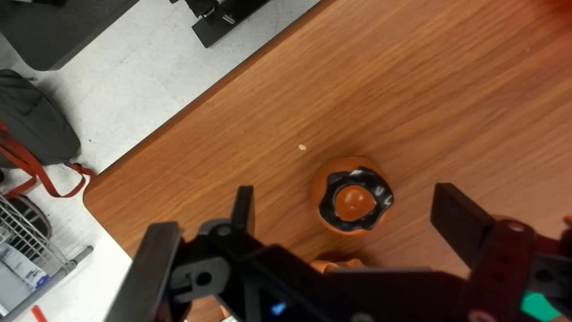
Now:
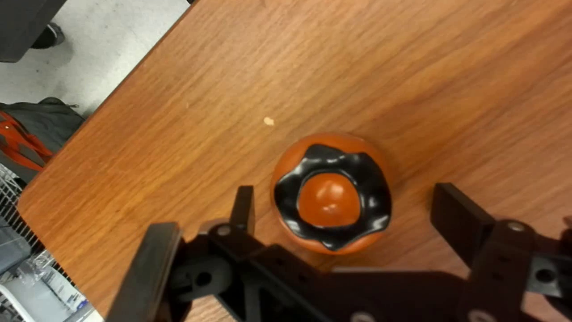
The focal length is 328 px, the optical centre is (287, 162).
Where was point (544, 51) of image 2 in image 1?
[477, 117]
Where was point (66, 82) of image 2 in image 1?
hidden
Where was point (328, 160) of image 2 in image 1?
[351, 177]
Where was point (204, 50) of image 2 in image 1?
[259, 95]
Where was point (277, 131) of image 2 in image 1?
[308, 153]
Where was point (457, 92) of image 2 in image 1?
[426, 137]
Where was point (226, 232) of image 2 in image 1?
on the gripper
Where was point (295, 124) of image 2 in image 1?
[320, 150]
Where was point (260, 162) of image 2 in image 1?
[293, 174]
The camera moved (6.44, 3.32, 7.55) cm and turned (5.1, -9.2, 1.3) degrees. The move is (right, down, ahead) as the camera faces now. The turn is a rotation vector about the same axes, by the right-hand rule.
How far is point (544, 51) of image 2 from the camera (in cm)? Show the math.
Same point in image 1: (477, 117)
Lens distortion: small
With the camera's turn undone = (477, 117) rotated by (-5.1, 9.2, -1.3) degrees = (552, 138)
Disparity in y = 138 - 51 = 87 px
Pixels from centre = 138 - 162 = -24 px
Depth = (focal length × move down - pixels from centre × move ahead) / disparity = (328 × 3.32 - (-24) × 7.55) / 87 = (1088.96 - (-181.2)) / 87 = 1270.16 / 87 = 14.6 cm
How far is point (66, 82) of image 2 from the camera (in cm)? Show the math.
Same point in image 1: hidden, so can't triangulate
Estimated depth ≈ 107.6 cm
